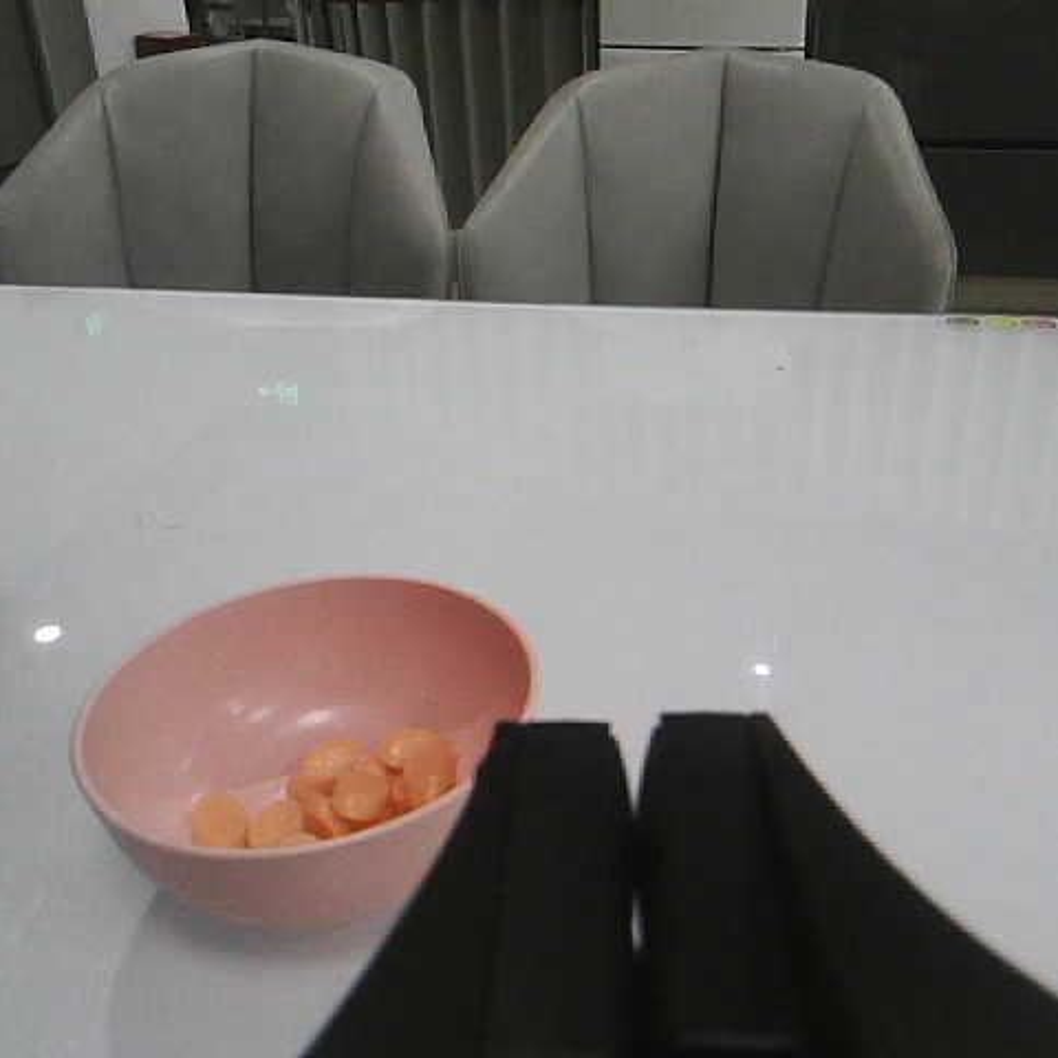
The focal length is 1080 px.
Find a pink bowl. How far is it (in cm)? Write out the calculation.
Position in the image: (221, 704)
Edges: (183, 899), (392, 577)
Size in the image = sqrt((392 - 183)^2 + (899 - 577)^2) = 384 px
Real size: about 12.9 cm
Distance = focal length * real size / size in the image = 1080 * 12.9 / 384 = 36.3 cm
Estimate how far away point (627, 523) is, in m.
0.542
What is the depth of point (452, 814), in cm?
29.8
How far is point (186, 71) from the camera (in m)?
1.104
